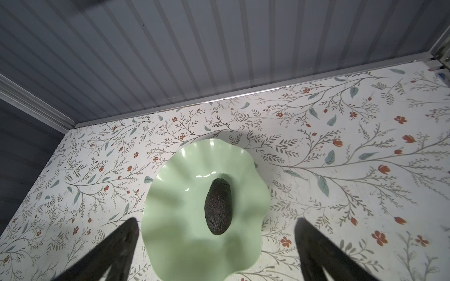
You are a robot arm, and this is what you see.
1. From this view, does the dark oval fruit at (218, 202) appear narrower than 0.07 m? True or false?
true
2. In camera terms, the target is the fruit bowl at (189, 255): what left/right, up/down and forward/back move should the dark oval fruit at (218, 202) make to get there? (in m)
left: 0.048, down: 0.082 and back: 0.004
